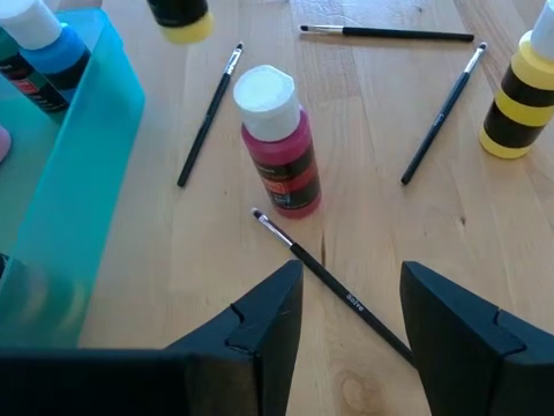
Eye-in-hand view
### If the robot must leave behind whichever item appears nearer the top of the photo, which of the blue paint bottle near (54, 51) or the pink bottle near (275, 131) does it take?
The pink bottle.

### Is it untrue that the yellow bottle near (549, 61) is not right of the pink bottle near (275, 131)?
Yes.

### To drag the blue paint bottle near (54, 51) away from the yellow bottle near (549, 61), should I pull it leftward in the picture?
Yes.

### To bring the blue paint bottle near (54, 51) into the middle of the view after focusing on the pink bottle near (275, 131), should I tell the operator to pan left or right?
Left.

